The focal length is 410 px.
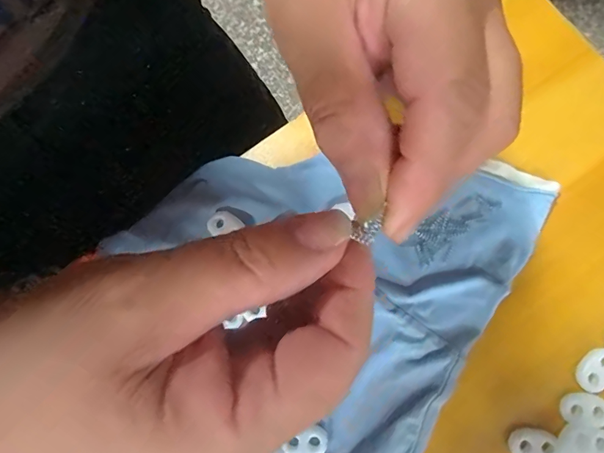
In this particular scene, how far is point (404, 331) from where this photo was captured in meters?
0.20

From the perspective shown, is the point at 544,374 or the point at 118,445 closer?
the point at 118,445

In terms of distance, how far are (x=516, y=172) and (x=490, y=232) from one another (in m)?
0.03

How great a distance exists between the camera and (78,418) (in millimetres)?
93

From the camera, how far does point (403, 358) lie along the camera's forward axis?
19.6 centimetres

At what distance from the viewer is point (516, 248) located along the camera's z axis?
202mm

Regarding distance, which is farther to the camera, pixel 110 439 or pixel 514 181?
pixel 514 181

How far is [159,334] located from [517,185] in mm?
185

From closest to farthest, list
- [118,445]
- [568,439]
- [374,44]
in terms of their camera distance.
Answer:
[118,445]
[374,44]
[568,439]

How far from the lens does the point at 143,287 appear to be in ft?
0.33

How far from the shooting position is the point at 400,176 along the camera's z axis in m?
0.10

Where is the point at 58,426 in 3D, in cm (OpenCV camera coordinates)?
(-5.3, 4.4, 9.4)

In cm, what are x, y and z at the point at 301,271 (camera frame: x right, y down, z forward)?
(0.0, 1.2, 11.1)

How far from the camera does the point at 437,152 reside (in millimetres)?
100

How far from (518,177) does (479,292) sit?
6.4 centimetres

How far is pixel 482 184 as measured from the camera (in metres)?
0.21

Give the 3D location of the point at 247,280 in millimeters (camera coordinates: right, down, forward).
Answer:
(-14, 14, 105)

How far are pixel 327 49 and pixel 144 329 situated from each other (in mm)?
88

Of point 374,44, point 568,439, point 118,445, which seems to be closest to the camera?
point 118,445

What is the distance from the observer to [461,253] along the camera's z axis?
0.21 metres

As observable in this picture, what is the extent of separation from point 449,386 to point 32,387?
0.17m

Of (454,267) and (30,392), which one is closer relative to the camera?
(30,392)

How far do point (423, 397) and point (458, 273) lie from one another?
63mm
